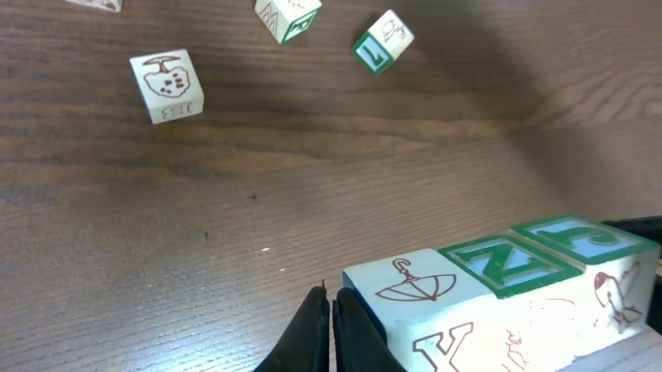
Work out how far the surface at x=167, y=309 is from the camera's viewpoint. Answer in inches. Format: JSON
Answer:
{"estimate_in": 7.7}
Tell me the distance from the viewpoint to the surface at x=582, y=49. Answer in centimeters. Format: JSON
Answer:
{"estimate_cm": 40.2}
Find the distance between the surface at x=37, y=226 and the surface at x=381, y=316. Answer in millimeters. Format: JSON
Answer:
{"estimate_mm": 194}
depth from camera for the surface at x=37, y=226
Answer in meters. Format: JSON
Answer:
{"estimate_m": 0.176}
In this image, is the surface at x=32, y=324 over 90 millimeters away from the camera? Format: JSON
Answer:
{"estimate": true}
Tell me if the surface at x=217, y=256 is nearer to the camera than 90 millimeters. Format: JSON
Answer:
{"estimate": false}
